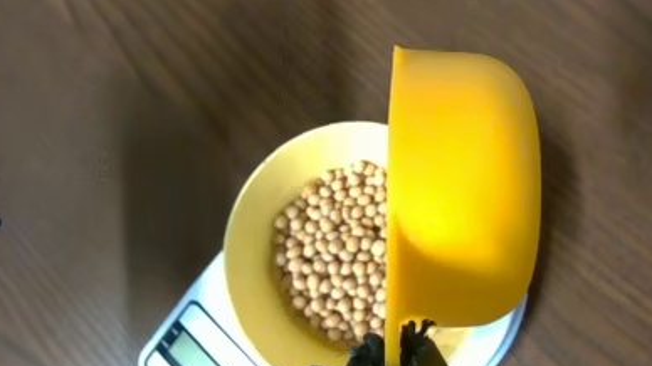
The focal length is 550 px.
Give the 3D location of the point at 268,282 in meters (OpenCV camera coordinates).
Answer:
(-0.027, 0.049, 0.269)

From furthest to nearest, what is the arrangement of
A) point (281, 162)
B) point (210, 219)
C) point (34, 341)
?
point (34, 341) > point (210, 219) > point (281, 162)

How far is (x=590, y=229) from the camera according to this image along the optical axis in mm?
280

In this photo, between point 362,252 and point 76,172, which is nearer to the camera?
point 362,252

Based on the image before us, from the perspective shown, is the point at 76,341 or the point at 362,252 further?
the point at 76,341

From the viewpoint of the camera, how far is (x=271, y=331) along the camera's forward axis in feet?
0.842

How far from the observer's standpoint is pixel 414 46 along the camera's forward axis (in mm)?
323

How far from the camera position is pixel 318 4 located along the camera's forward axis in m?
0.345

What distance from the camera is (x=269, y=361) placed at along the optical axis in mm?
240

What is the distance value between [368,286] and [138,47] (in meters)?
0.235

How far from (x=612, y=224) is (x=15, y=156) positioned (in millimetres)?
389

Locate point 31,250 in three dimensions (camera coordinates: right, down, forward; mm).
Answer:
(-197, 46, 386)

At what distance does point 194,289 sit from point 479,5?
235 millimetres

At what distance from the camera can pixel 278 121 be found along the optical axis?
0.343 metres

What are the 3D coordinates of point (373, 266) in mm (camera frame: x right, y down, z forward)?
(24, 40, 262)

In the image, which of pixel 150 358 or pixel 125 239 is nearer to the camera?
pixel 150 358

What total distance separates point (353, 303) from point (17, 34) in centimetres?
32.3

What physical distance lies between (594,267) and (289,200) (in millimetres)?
165

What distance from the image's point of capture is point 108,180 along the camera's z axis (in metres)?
0.374

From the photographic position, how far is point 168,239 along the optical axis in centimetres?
35.5

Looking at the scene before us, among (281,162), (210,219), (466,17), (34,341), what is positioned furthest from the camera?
(34,341)

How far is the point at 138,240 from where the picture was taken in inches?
14.24

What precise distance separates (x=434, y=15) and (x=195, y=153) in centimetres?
17.1
